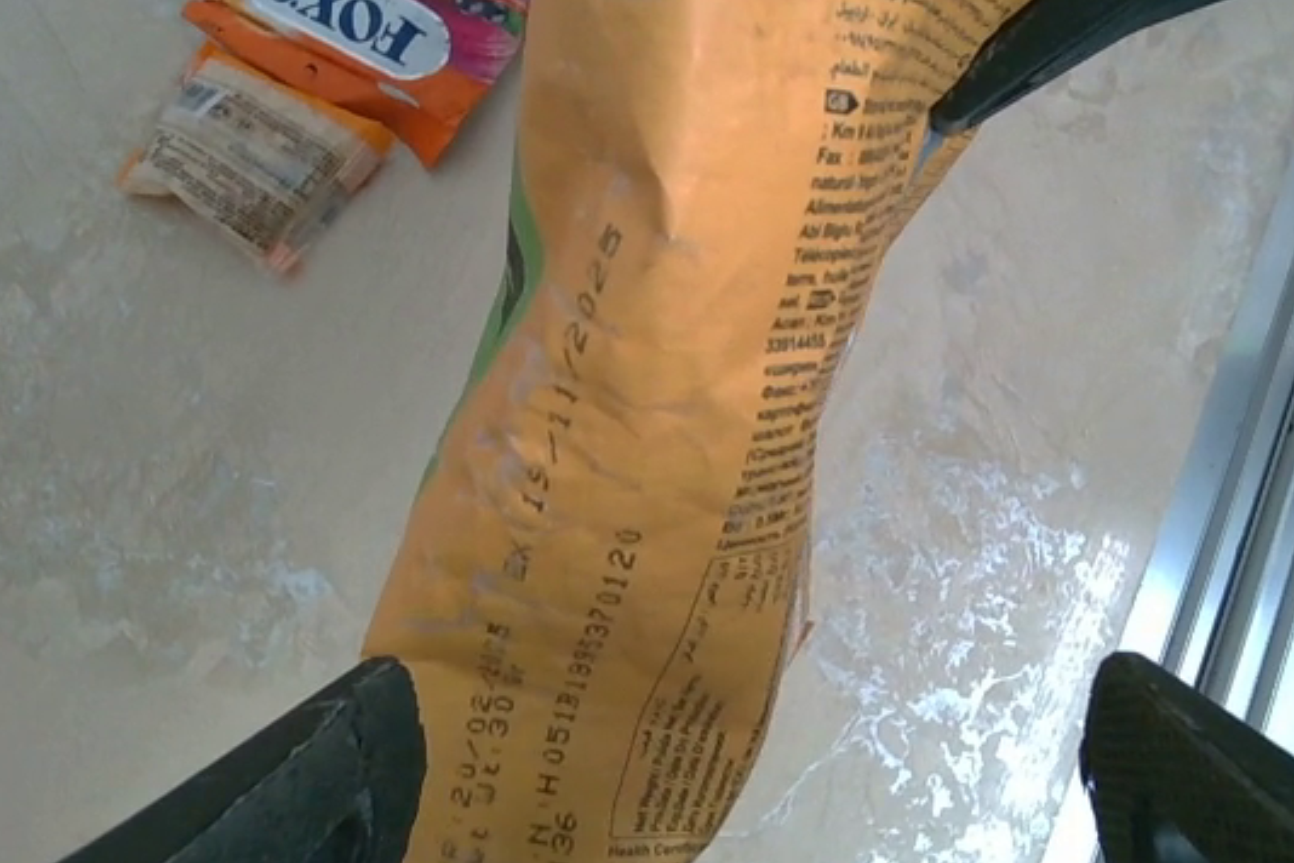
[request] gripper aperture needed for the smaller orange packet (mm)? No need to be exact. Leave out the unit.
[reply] 84
